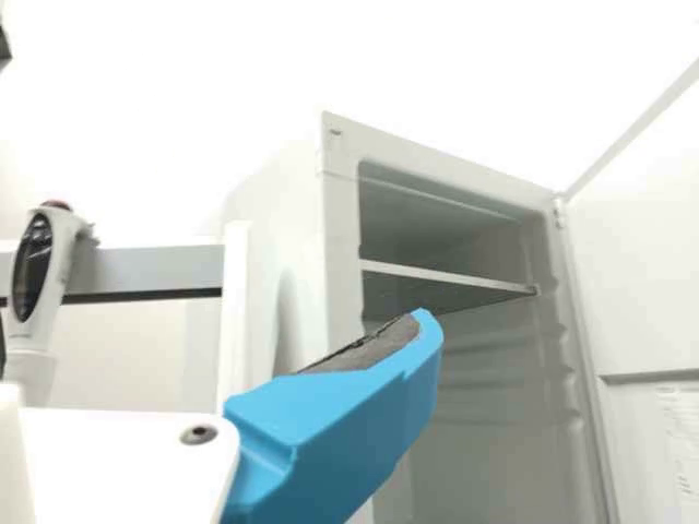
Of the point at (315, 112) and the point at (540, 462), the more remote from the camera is the point at (540, 462).
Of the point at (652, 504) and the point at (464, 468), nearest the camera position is the point at (652, 504).
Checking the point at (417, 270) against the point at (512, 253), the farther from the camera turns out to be the point at (512, 253).
